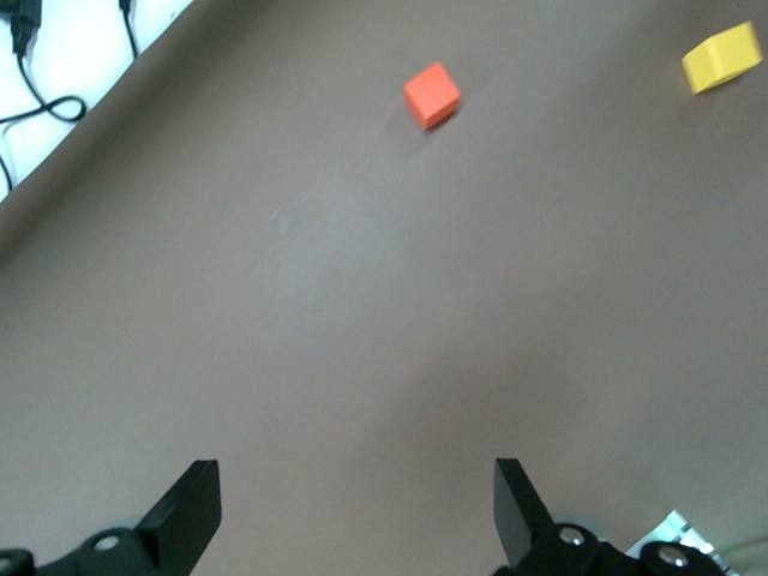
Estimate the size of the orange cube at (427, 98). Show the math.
Actual size ≈ 5.8 cm
Edge pixels: (411, 110), (453, 82)
Apparent size = sqrt((453 - 411)^2 + (110 - 82)^2) = 50 px
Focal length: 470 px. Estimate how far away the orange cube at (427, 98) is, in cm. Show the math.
Depth = focal length * actual size / apparent size = 470 * 5.8 / 50 = 54.5 cm
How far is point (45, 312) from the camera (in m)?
0.622
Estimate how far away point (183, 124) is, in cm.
60.3
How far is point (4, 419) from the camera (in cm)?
63.1
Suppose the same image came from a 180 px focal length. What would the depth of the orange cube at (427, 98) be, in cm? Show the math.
Depth = focal length * actual size / apparent size = 180 * 5.8 / 50 = 20.9 cm
